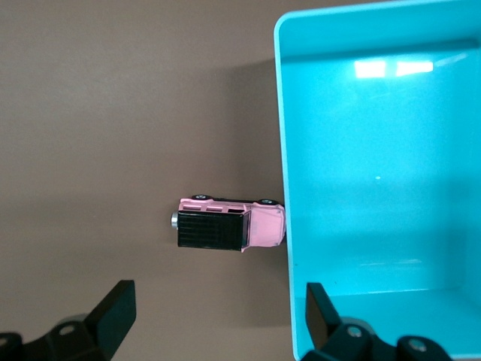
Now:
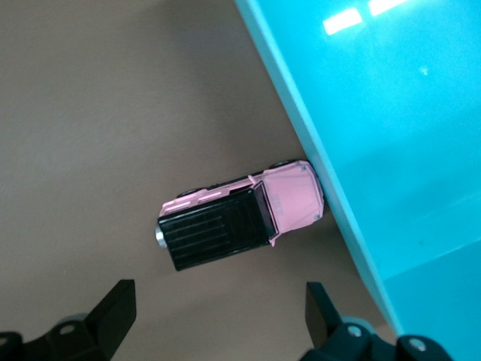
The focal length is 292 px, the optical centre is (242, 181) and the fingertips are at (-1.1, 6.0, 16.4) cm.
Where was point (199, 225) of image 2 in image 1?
[203, 224]
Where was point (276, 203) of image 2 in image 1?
[254, 227]
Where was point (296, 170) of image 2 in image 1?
[274, 211]
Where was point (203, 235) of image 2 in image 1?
[203, 231]
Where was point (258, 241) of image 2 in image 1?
[234, 247]
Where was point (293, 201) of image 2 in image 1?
[265, 229]
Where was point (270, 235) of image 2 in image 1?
[243, 245]
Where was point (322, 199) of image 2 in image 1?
[283, 234]
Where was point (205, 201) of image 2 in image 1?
[211, 210]
